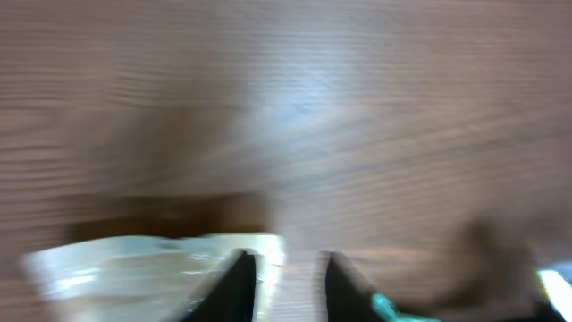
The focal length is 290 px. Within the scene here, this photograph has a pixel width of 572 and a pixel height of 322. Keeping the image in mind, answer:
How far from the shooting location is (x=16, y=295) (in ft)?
0.692

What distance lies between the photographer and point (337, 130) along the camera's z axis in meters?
0.227

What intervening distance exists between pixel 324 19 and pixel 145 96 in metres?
0.140

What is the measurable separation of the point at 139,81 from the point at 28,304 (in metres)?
0.185

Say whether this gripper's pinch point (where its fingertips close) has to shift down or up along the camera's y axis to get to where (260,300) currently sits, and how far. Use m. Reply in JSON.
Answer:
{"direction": "down", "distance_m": 0.075}

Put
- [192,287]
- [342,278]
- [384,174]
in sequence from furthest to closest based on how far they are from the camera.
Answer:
[384,174] > [192,287] > [342,278]

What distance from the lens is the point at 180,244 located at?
20.1cm

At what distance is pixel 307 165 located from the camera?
229 mm

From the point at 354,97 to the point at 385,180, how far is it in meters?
0.073

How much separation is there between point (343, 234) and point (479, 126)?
14.8cm

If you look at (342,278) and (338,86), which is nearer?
(342,278)

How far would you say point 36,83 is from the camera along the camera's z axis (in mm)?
190

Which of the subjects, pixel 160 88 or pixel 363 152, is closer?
pixel 160 88

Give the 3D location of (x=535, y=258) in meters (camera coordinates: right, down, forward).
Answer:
(0.242, 0.094, 0.280)

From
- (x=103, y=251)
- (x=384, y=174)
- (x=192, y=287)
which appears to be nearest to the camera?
(x=103, y=251)

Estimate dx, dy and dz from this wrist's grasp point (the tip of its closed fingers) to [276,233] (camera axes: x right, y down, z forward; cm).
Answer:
(-0.7, 2.4, 13.9)

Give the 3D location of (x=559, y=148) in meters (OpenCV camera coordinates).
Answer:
(0.249, -0.013, 0.262)

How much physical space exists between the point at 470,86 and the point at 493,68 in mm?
25

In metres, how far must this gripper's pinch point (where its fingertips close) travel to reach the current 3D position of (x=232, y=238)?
0.115

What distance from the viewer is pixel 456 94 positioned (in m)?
0.237

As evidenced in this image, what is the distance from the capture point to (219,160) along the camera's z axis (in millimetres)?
217

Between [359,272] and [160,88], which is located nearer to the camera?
[160,88]

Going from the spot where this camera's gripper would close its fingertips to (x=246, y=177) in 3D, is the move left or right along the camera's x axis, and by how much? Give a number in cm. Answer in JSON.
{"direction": "left", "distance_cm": 3.0}

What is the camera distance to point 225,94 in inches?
8.27

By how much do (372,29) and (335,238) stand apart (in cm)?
16.8

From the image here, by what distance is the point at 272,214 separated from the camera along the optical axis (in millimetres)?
231

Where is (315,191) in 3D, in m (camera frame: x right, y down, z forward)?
(0.023, 0.024, 0.233)
